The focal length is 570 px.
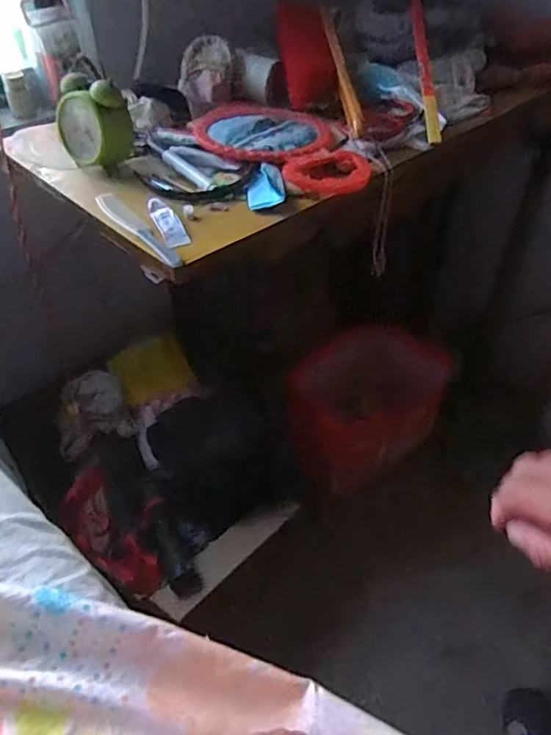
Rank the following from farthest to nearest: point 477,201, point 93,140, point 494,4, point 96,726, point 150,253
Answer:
point 477,201
point 494,4
point 93,140
point 150,253
point 96,726

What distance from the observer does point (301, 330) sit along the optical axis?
3.635 feet

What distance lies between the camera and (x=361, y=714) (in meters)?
0.46

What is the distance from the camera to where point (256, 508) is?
1013 millimetres

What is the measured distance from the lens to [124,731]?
456 millimetres

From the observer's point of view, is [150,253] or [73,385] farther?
[73,385]

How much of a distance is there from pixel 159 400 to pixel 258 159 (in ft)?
1.68

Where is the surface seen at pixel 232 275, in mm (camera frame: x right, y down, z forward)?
(-82, -174, 1075)

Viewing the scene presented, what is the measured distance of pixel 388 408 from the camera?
3.610 ft

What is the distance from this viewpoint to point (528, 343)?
1.26 m

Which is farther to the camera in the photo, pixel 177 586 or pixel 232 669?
pixel 177 586

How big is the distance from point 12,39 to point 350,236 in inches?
25.48

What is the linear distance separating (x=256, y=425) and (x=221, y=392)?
0.301 feet

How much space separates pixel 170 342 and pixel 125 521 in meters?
0.33

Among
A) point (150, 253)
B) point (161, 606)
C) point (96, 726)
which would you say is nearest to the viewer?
point (96, 726)

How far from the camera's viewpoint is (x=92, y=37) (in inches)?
33.43

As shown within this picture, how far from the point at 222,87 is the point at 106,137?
0.780 ft

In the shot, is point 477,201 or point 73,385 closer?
point 73,385

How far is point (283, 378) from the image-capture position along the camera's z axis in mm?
1090

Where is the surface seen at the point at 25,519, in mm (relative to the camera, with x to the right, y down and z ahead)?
(-263, 160, 595)

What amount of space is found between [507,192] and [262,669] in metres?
1.01

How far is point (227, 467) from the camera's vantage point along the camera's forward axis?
1.02 meters

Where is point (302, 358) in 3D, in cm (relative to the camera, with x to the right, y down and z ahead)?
(5.2, -1.8, 110.4)
